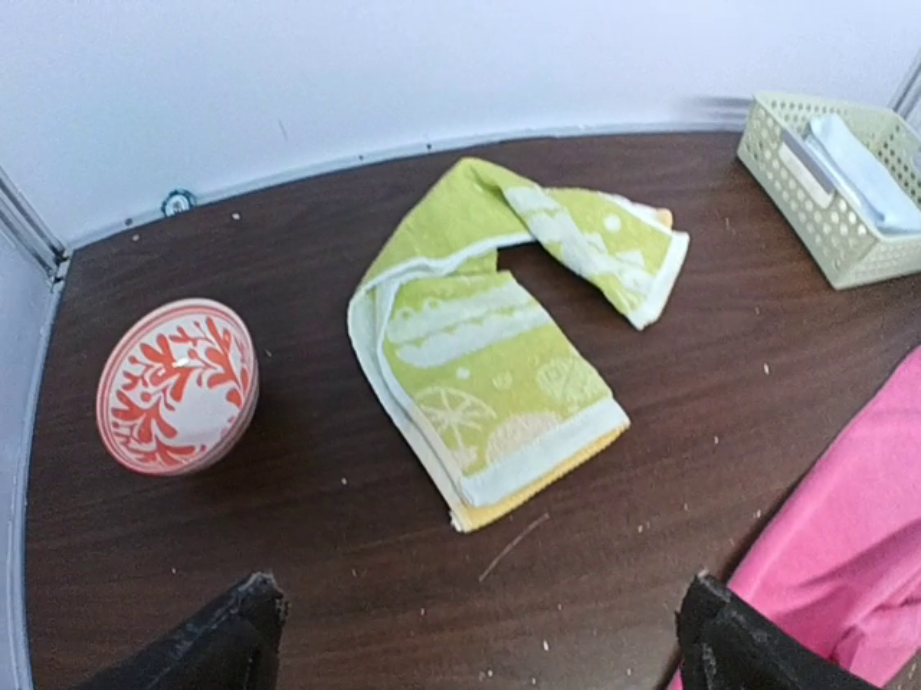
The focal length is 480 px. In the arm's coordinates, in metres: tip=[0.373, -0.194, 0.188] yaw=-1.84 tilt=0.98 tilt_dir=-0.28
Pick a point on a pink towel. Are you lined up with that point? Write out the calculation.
Pink towel: at (832, 568)
Going straight down, the gripper lands at: (471, 620)
Offset right in the picture ≈ 0.242 m
Offset up in the picture ≈ 0.006 m
Picture right, in the arm's axes = (cos(yaw), sin(yaw)) = (cos(-1.84), sin(-1.84)) = (-0.266, -0.964)
Picture up, in the arm's axes = (-sin(yaw), cos(yaw)) = (0.964, -0.266)
Move = offset right × picture right + offset up × picture up = 0.242 × (-0.266, -0.964) + 0.006 × (0.964, -0.266) = (-0.059, -0.235) m
New position = tip + move = (0.373, -0.194) + (-0.059, -0.235) = (0.314, -0.429) m
Length of the move = √((-0.059)² + (-0.235)²) = 0.242 m
Lined up (within 0.02 m)? 0.242 ≥ 0.02, so no
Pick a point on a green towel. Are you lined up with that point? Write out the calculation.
Green towel: at (494, 398)
Going straight down, the gripper lands at: (471, 620)
Offset right in the picture ≈ 0.012 m
Offset up in the picture ≈ 0.132 m
Picture right, in the arm's axes = (cos(yaw), sin(yaw)) = (cos(-1.84), sin(-1.84)) = (-0.266, -0.964)
Picture up, in the arm's axes = (-sin(yaw), cos(yaw)) = (0.964, -0.266)
Move = offset right × picture right + offset up × picture up = 0.012 × (-0.266, -0.964) + 0.132 × (0.964, -0.266) = (0.124, -0.047) m
New position = tip + move = (0.373, -0.194) + (0.124, -0.047) = (0.497, -0.241) m
Length of the move = √(0.124² + (-0.047)²) = 0.133 m
Lined up (within 0.02 m)? 0.133 ≥ 0.02, so no
